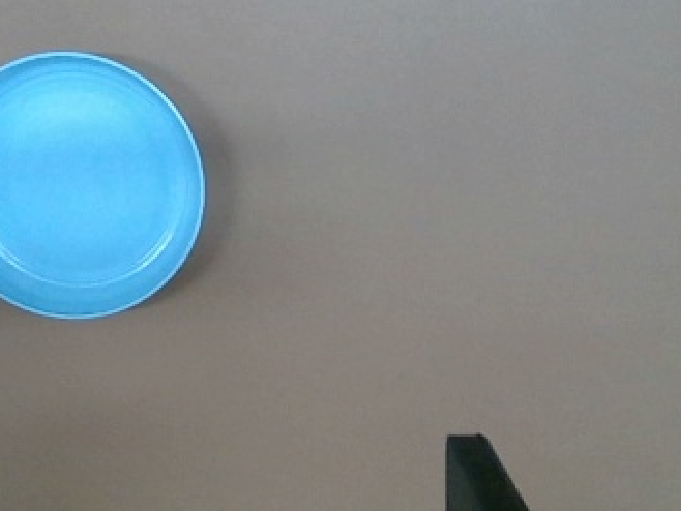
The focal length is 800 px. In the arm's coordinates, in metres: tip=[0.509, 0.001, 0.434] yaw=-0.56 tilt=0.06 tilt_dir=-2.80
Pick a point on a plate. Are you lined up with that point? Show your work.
Plate: pixel (67, 172)
Where the gripper would land: (266, 145)
Offset right in the image ≈ -0.146 m
Offset up in the image ≈ -0.018 m
Image right, in the arm's axes = (cos(yaw), sin(yaw)) = (cos(-0.56), sin(-0.56)) = (0.847, -0.531)
Image up, in the arm's axes = (-sin(yaw), cos(yaw)) = (0.531, 0.847)
Move = offset right × image right + offset up × image up = -0.146 × (0.847, -0.531) + (-0.018) × (0.531, 0.847) = (-0.133, 0.062) m
Goal = tip + move = (0.509, 0.001) + (-0.133, 0.062) = (0.376, 0.063) m
Length of the move = √((-0.133)² + 0.062²) = 0.147 m
Lined up (within 0.02 m)? 0.147 ≥ 0.02, so no
